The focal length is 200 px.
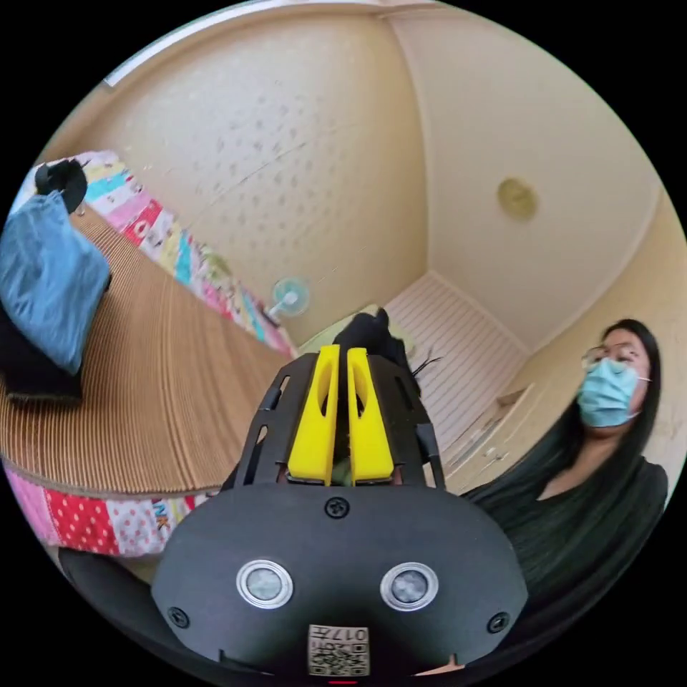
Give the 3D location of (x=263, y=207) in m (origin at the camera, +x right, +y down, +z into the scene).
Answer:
(-0.640, -1.086, 1.236)

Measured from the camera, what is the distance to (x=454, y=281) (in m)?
2.815

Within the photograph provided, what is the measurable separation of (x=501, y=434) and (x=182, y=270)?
2.383 m

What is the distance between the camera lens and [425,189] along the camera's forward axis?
1.881 m

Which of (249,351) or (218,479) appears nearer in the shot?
(218,479)

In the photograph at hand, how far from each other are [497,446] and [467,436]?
1.083 metres

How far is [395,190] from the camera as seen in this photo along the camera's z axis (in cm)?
171.6

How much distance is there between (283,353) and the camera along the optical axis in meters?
1.390

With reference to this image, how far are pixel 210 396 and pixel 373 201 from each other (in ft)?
7.034

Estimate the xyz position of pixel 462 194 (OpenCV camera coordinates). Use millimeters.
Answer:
(1249, -1678, 1563)

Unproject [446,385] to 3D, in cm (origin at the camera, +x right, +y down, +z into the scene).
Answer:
(133.3, 47.5, 246.8)

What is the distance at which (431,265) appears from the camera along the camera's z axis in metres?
3.024

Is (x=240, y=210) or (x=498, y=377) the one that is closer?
(x=240, y=210)

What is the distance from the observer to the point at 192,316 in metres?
0.649

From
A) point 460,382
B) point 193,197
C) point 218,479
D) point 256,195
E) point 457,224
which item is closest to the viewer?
point 218,479

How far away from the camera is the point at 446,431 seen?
2.273m

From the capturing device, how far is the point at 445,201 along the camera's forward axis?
71.82 inches

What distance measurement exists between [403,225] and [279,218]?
1.525 m

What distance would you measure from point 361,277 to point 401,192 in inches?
44.38

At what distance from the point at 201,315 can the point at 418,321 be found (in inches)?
110.09

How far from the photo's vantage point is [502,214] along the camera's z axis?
1.358m

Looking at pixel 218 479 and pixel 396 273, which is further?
pixel 396 273

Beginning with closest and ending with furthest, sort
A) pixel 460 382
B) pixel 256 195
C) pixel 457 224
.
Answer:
pixel 256 195 → pixel 457 224 → pixel 460 382
